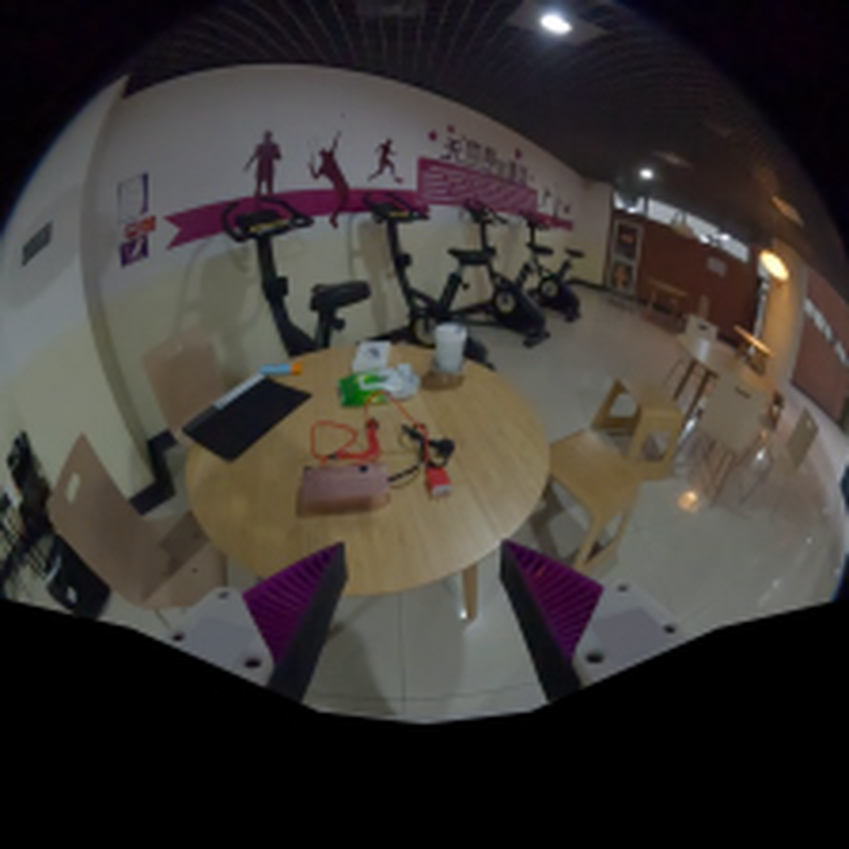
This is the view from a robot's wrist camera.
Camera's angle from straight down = 53 deg
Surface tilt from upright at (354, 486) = 88 deg
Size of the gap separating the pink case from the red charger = 7.7 centimetres
